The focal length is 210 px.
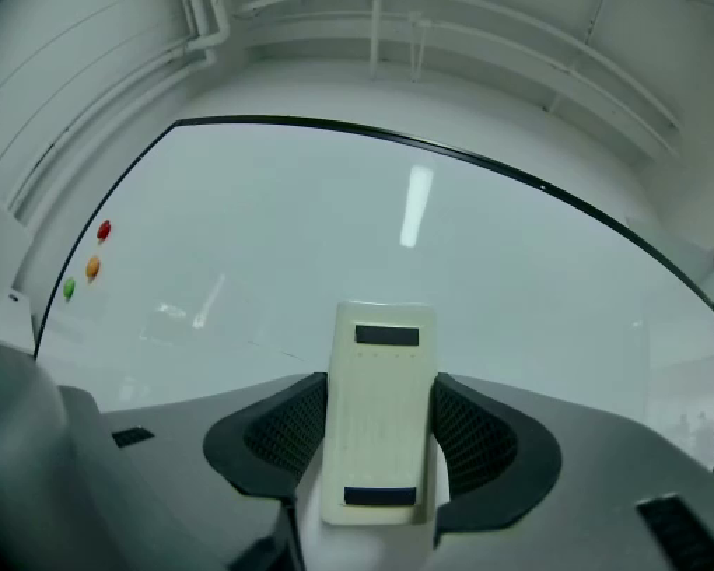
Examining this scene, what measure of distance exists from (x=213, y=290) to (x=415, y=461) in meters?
0.171

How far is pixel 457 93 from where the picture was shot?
37.05 inches

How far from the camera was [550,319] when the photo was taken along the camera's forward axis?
11.9cm

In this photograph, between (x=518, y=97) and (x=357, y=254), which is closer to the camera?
(x=357, y=254)

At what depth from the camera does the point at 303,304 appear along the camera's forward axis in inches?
5.58

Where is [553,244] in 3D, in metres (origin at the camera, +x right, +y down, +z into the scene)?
(0.177, -0.035, 0.141)

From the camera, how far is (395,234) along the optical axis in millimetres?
156

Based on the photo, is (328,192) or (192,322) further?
(328,192)

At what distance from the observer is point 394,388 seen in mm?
92

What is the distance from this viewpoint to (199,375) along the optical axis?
129 millimetres

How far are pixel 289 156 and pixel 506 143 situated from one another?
1.117 m

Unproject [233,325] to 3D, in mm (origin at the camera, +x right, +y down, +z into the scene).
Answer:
(-87, 29, 141)

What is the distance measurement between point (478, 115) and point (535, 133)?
0.397 m

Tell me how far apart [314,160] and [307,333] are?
0.170 meters

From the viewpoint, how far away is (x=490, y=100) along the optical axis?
3.060ft

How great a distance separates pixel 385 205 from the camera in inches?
6.56

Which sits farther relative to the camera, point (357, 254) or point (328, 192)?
point (328, 192)
